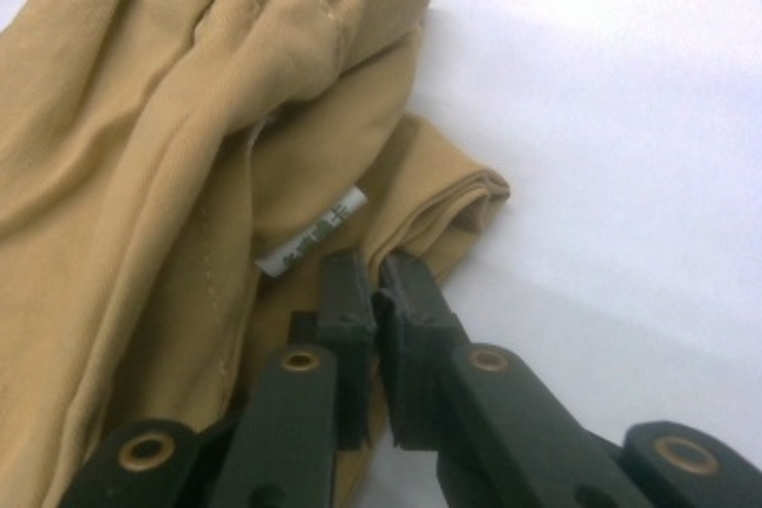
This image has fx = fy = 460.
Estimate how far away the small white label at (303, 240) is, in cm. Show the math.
True size ≈ 2.7 cm
Endpoints: (265, 270), (364, 195)
Apparent size = √((364 − 265)² + (270 − 195)²) = 124 px
Distance from the camera = focal length × true size ÷ apparent size = 460 × 2.7 ÷ 124 = 10.0 cm
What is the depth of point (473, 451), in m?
0.064
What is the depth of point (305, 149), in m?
0.099
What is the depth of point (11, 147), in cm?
10.1
